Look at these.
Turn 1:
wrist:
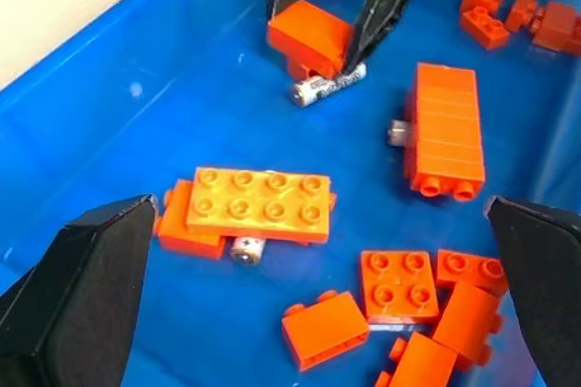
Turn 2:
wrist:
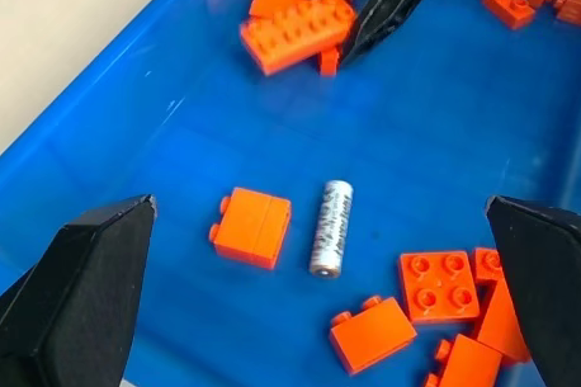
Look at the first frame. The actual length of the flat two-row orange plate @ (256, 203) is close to 5.9 centimeters.
